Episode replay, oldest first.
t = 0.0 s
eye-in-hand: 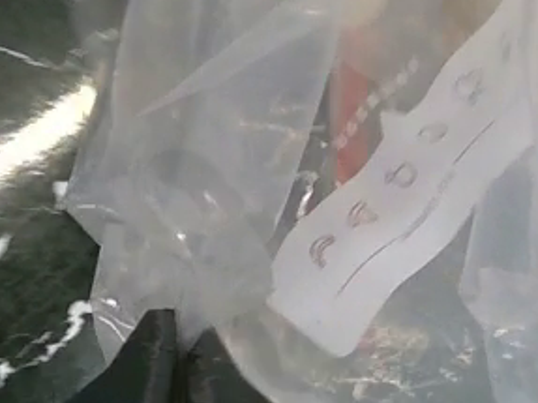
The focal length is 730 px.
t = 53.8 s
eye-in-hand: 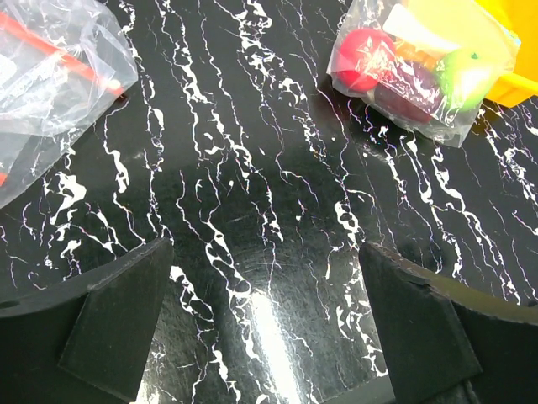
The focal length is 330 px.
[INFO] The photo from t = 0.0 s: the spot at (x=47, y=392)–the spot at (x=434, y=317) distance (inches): 6
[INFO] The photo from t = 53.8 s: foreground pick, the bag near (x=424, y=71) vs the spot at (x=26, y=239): spot at (x=26, y=239)
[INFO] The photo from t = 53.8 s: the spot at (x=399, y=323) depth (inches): 4
